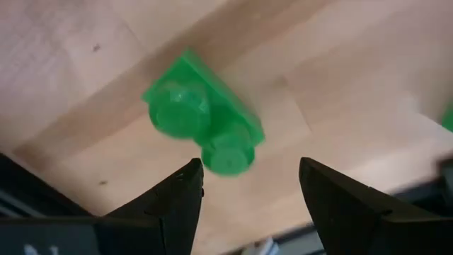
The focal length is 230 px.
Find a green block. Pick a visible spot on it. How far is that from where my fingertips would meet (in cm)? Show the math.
Where the fingertips would meet: at (249, 170), depth ≈ 11.0 cm
Green block: at (199, 112), depth ≈ 10.6 cm
Forward = object depth − fingertip depth = 10.6 − 11.0 = -0.4 cm
Right of the fingertips ≈ -2.4 cm
Down from the fingertips ≈ -2.7 cm
Total distance = √(forward² + right² + down²) = √((-0.4)² + (-2.4)² + (-2.7)²) = 3.6 cm
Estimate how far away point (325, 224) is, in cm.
8.1
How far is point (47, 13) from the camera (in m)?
0.114
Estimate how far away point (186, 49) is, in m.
0.126
